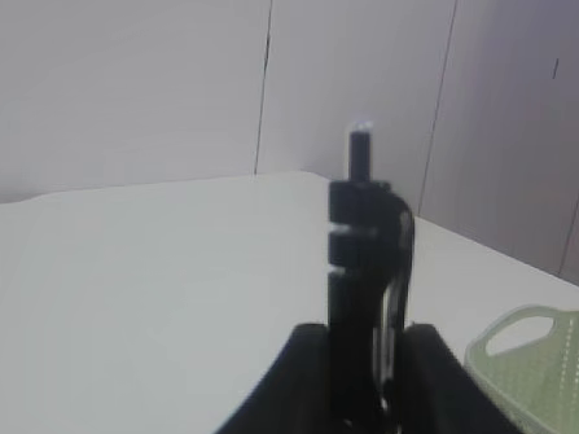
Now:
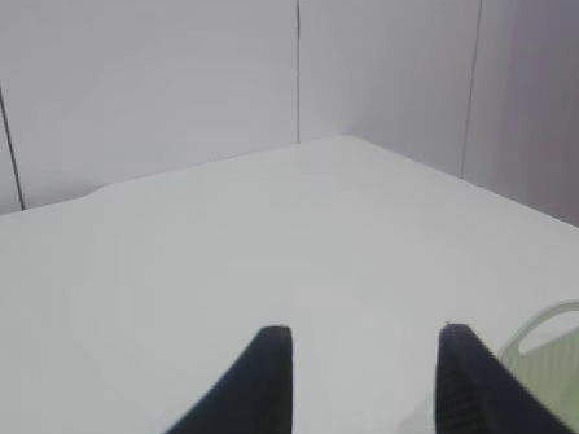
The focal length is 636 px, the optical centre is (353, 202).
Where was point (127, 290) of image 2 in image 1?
[58, 292]
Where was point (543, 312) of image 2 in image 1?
[513, 313]
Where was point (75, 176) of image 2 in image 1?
[14, 181]
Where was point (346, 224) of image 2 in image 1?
[301, 248]
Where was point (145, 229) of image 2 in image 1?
[85, 237]
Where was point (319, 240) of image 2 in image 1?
[272, 260]
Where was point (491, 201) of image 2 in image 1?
[449, 238]
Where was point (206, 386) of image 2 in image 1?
[139, 389]
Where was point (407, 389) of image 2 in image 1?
hidden
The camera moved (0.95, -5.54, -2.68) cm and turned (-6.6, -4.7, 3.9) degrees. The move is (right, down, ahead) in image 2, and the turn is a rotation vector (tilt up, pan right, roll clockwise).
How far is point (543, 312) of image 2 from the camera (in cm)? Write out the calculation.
Match in image 1: (513, 313)
Lens distortion: small
With the camera's turn undone = (513, 313) rotated by (6.6, 4.7, -3.9) degrees = (572, 227)
Disparity in y = 227 - 312 = -85 px
Pixels from centre = 227 - 202 = 25 px
Depth = (focal length × move down - pixels from centre × move ahead) / disparity = (636 × (-5.54) - 25 × (-2.68)) / (-85) = (-3523.44 - (-67)) / (-85) = -3456.44 / (-85) = 40.7 cm
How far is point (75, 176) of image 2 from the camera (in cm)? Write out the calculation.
Match in image 1: (14, 181)
Lens distortion: small
With the camera's turn undone = (14, 181) rotated by (6.6, 4.7, -3.9) degrees = (73, 130)
Disparity in y = 130 - 176 = -46 px
Pixels from centre = 130 - 202 = -72 px
Depth = (focal length × move down - pixels from centre × move ahead) / disparity = (636 × (-5.54) - (-72) × (-2.68)) / (-46) = (-3523.44 - 192.96) / (-46) = -3716.4 / (-46) = 80.8 cm
